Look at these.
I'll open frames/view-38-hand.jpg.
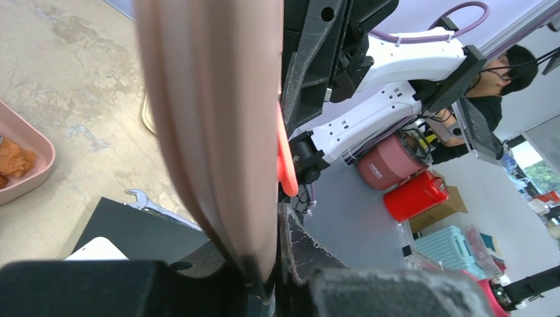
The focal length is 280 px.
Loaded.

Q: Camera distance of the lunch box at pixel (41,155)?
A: That's 354 millimetres.
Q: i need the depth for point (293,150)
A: Its depth is about 543 millimetres.
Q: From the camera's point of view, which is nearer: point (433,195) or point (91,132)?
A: Point (91,132).
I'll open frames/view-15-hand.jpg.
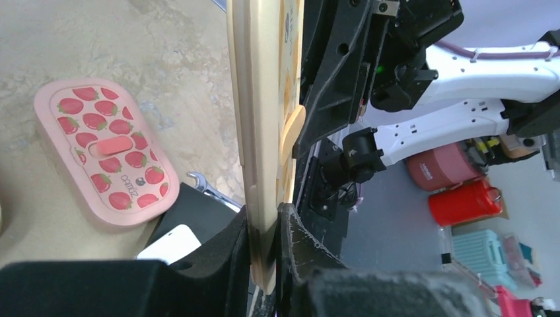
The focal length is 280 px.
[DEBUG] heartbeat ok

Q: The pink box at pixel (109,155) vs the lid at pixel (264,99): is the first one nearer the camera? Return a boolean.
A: false
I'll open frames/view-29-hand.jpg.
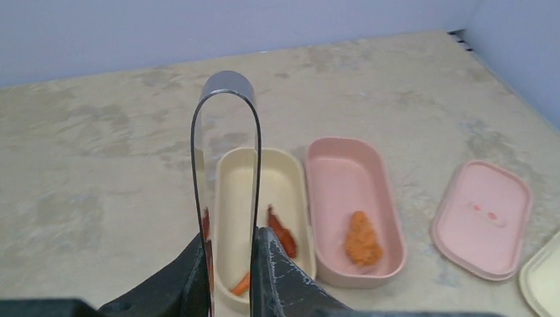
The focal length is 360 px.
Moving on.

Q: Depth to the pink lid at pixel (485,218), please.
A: The camera is 477 millimetres from the pink lid at pixel (485,218).
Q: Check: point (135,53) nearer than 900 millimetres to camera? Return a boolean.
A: true
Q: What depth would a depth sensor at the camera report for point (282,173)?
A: About 464 millimetres.
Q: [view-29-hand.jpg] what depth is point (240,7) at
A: About 569 millimetres from the camera.
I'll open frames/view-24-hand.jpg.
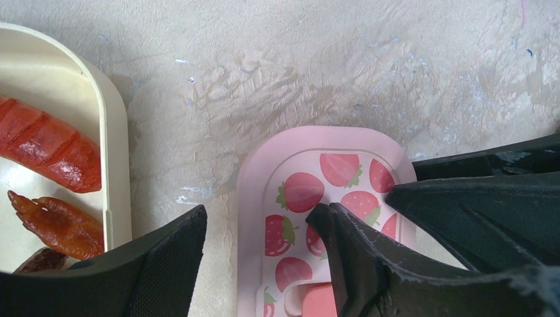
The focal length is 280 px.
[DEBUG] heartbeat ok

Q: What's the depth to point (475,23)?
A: Estimated at 218 millimetres.
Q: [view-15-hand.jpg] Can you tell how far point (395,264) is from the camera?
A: About 666 millimetres.
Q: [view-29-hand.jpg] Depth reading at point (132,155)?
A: Approximately 460 millimetres.
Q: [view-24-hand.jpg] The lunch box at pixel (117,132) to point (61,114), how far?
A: That's roughly 48 millimetres.
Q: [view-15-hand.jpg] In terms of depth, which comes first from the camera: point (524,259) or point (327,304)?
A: Looks like point (327,304).
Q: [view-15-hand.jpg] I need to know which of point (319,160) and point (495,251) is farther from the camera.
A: It's point (495,251).
